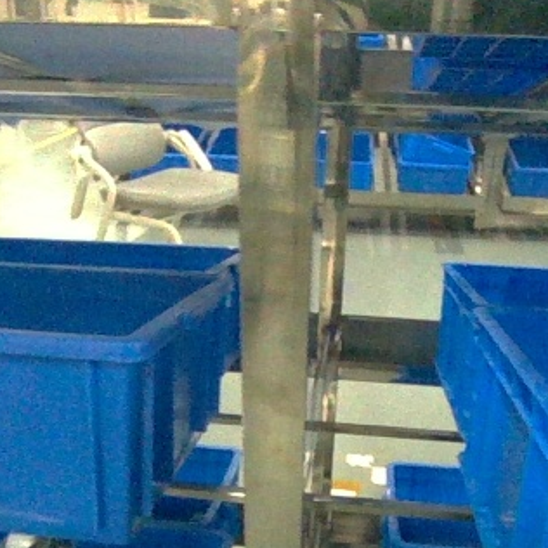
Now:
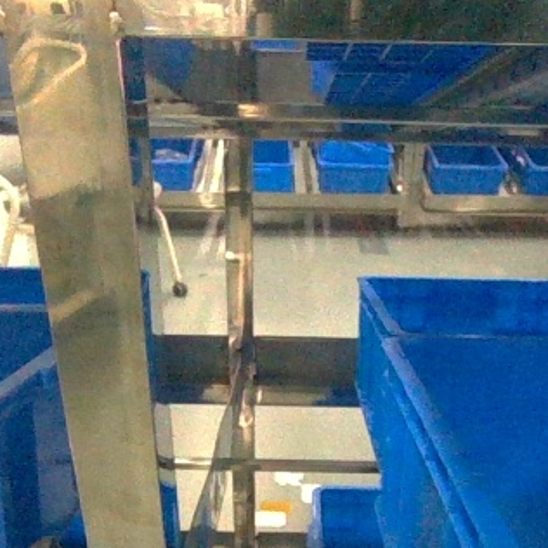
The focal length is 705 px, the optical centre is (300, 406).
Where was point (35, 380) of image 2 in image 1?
[178, 321]
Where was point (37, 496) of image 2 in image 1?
[172, 420]
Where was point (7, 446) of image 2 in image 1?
[159, 370]
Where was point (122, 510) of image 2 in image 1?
[274, 402]
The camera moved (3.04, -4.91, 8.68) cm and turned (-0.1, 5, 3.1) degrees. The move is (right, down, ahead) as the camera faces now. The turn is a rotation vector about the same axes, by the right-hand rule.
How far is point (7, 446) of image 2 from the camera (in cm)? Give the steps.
Match in image 1: (159, 370)
Lens distortion: small
With the camera's turn undone = (159, 370) rotated by (0.1, -5, -3.1) degrees = (92, 378)
Disparity in x = 92 - 7 = 85 px
Pixels from centre = 92 - 300 = -208 px
Depth = (focal length * move right - pixels from centre * move ahead) / disparity = (705 * 3.04 - (-208) * 8.68) / 85 = (2143.2 - (-1805.44)) / 85 = 3948.64 / 85 = 46.5 cm
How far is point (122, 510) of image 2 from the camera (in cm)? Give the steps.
Match in image 1: (274, 402)
Lens distortion: small
With the camera's turn undone = (274, 402) rotated by (0.1, -5, -3.1) degrees = (212, 404)
Disparity in y = 404 - 510 = -106 px
Pixels from centre = 404 - 406 = -2 px
Depth = (focal length * move down - pixels from centre * move ahead) / disparity = (705 * (-4.91) - (-2) * 8.68) / (-106) = (-3461.55 - (-17.36)) / (-106) = -3444.19 / (-106) = 32.5 cm
